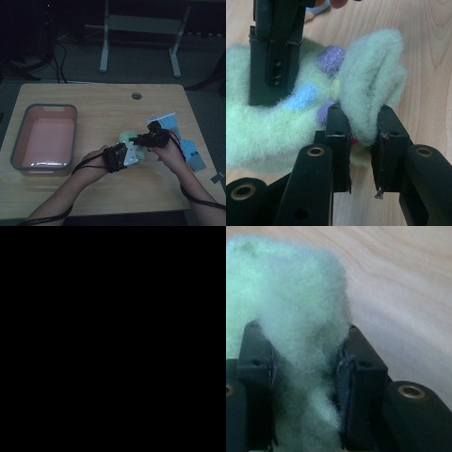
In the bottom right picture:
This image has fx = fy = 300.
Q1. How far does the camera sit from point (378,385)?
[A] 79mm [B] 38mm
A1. [A] 79mm

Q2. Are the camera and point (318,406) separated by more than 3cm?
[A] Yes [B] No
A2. [A] Yes

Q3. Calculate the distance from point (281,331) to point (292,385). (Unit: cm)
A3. 1.5cm

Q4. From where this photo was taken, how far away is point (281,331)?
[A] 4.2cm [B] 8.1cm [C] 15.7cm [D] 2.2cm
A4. [B] 8.1cm

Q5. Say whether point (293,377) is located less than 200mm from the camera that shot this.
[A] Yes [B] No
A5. [A] Yes

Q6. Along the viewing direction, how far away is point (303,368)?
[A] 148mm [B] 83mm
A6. [B] 83mm

